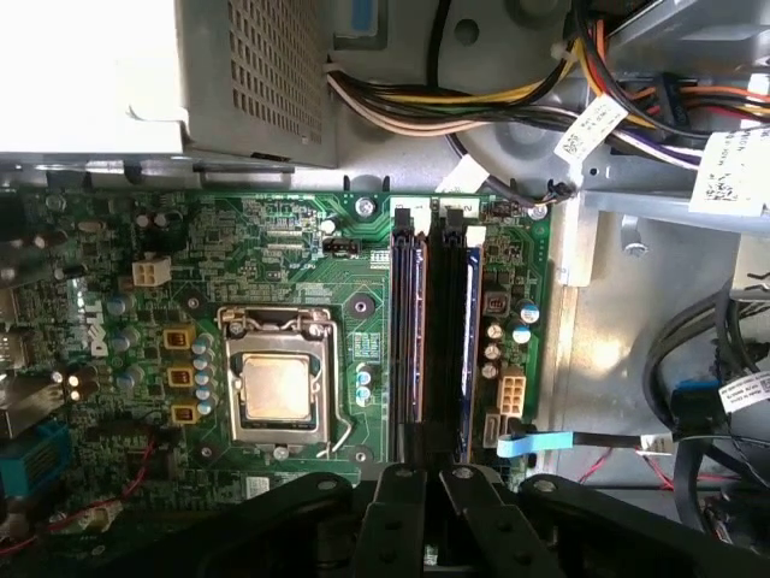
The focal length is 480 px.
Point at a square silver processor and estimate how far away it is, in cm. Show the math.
Position in the image: (277, 378)
Opposite edges: (243, 387), (309, 387)
Apparent span = 309 - 243 = 66 px
Real span ≈ 3.0 cm
Depth = focal length * real span / apparent span = 480 * 3.0 / 66 = 21.8 cm
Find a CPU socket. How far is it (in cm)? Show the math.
Position in the image: (282, 349)
Opposite edges: (278, 307), (278, 443)
Apparent span = 443 - 307 = 136 px
Real span ≈ 6.5 cm
Depth = focal length * real span / apparent span = 480 * 6.5 / 136 = 22.9 cm
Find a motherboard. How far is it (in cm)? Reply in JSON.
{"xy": [209, 348], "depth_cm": 21.5}
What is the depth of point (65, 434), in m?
0.228
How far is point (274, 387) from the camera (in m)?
0.215
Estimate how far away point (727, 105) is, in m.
0.188
